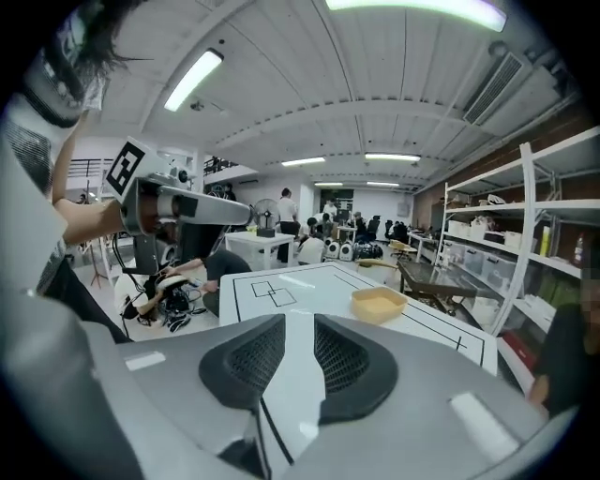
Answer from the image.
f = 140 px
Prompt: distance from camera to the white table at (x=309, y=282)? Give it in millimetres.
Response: 566

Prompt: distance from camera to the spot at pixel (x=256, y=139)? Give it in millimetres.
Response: 2988

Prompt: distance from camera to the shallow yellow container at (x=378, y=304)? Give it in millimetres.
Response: 421

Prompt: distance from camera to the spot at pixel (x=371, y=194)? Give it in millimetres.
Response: 5587

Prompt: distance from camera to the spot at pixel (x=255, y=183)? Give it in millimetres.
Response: 5658

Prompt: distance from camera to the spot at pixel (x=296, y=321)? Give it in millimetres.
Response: 355

